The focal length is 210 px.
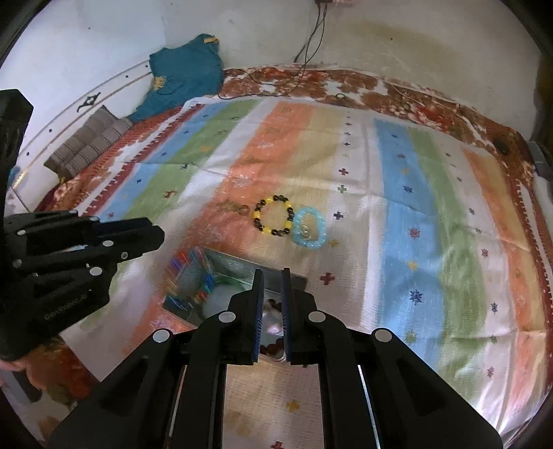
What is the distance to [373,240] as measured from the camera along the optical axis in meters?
0.302

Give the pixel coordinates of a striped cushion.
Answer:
(89,138)

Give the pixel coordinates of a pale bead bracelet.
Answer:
(273, 320)

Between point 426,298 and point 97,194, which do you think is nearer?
point 426,298

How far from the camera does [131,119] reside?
670 mm

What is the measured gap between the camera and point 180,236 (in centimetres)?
32.4

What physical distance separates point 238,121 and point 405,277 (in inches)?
22.24

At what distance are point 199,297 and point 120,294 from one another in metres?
0.142

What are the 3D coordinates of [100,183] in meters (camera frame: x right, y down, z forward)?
(-0.513, -0.121, 0.454)

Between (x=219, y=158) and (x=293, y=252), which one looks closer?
(x=293, y=252)

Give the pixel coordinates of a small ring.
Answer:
(244, 209)

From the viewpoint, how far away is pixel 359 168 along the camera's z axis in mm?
405

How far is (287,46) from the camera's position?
730 mm

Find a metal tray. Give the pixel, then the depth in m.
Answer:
[242,268], 0.241 m

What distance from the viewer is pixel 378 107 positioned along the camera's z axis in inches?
24.24

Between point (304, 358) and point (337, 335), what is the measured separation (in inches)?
0.57

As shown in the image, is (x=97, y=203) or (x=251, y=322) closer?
(x=251, y=322)

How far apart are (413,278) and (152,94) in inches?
43.52

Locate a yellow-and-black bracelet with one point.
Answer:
(273, 216)

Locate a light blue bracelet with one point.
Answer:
(309, 230)

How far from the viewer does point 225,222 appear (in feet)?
1.128

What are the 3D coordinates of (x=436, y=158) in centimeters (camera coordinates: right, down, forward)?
(43.6, -18.0, 44.0)

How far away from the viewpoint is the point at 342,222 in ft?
1.081
